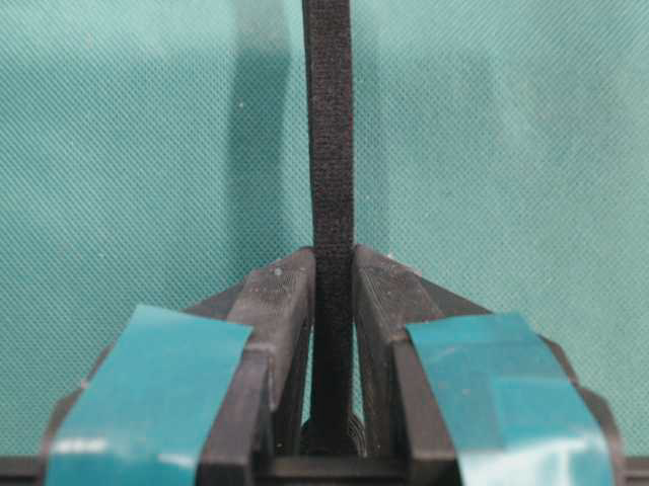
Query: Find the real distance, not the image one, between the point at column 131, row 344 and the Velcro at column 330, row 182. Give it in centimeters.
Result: They're about 7.2 centimeters apart.
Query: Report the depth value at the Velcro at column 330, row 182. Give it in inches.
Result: 5.7 inches.
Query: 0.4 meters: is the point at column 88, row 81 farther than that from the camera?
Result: no
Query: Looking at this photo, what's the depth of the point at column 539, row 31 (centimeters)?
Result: Roughly 19.3 centimeters from the viewpoint.
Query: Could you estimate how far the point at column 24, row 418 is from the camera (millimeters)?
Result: Roughly 190 millimeters.
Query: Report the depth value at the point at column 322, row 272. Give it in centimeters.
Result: About 14.9 centimeters from the camera.
